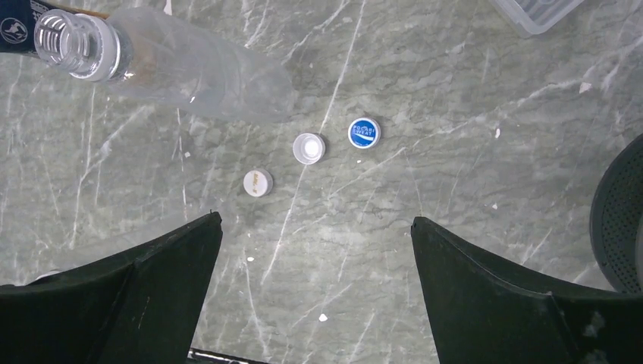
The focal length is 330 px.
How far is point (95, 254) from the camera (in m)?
0.45
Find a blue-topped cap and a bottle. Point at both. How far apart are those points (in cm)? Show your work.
Blue-topped cap: pixel (365, 132), depth ~ 31.2 cm
Bottle: pixel (159, 60), depth ~ 17.9 cm
Gap across the image ~ 13.0 cm
Depth gap = 31.2 - 17.9 = 13.3 cm
Straight-line distance = sqrt(gap across the image**2 + depth gap**2) = sqrt(13.0**2 + 13.3**2) = 18.6 cm
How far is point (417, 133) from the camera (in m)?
0.31
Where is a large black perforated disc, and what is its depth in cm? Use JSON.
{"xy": [617, 205], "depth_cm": 27.7}
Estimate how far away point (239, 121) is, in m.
0.36
